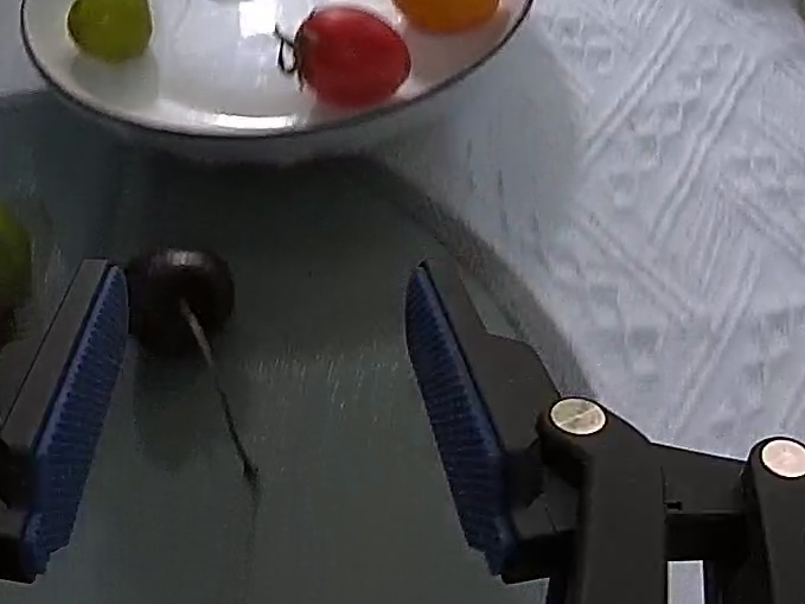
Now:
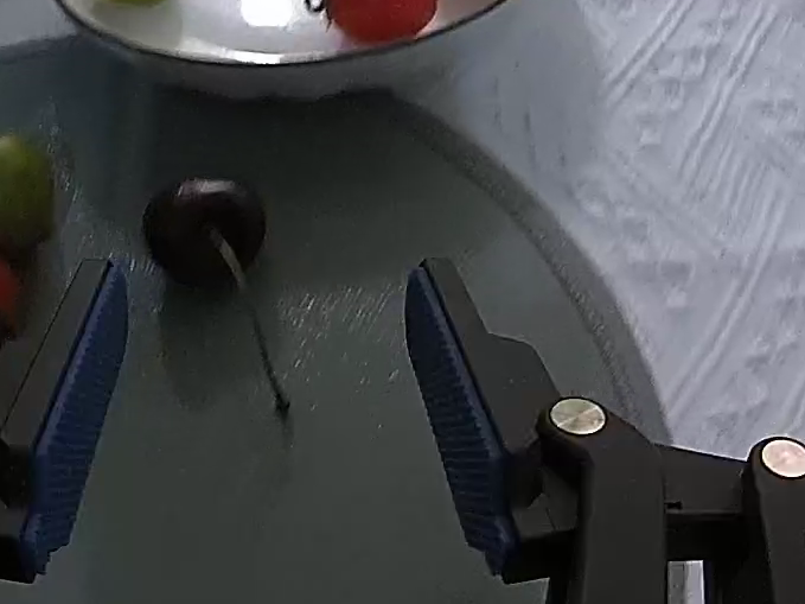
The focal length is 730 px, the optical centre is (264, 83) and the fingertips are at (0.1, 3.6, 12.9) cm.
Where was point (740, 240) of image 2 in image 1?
[710, 303]
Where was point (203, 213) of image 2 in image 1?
[174, 285]
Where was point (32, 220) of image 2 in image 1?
[9, 286]
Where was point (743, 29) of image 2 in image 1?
[723, 80]
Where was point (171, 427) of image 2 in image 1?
[146, 485]
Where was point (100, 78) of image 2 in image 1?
[75, 141]
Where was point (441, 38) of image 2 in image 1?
[415, 102]
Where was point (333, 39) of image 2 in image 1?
[307, 102]
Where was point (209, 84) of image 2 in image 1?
[182, 150]
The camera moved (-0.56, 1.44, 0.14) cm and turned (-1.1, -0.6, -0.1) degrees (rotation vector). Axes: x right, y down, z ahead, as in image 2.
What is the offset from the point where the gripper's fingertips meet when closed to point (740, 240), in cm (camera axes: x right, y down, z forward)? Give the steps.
Match in image 1: (710, 303)
Lens distortion: too large to triangulate
Depth by eye ≈ 15.8 cm
Right of the camera ≈ 12.4 cm
Down from the camera ≈ 4.1 cm
From the fingertips = (right, down, depth) − fingertips = (12.4, 4.1, 15.8) − (0.1, 3.6, 12.9) = (12.3, 0.5, 2.9) cm
Between the fingers? no
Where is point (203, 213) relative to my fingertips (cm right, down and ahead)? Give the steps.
Match in image 1: (174, 285)
Lens distortion: too large to triangulate
Depth by eye ≈ 16.2 cm
Right of the camera = (x − centre x) × depth ÷ focal length = (203 − 264) × 16.2 ÷ 730 = -1.4 cm
Down from the camera = (y − centre y) × depth ÷ focal length = (213 − 83) × 16.2 ÷ 730 = 2.9 cm
From the fingertips = (right, down, depth) − fingertips = (-1.4, 2.9, 16.2) − (0.1, 3.6, 12.9) = (-1.5, -0.7, 3.3) cm
Between the fingers? no
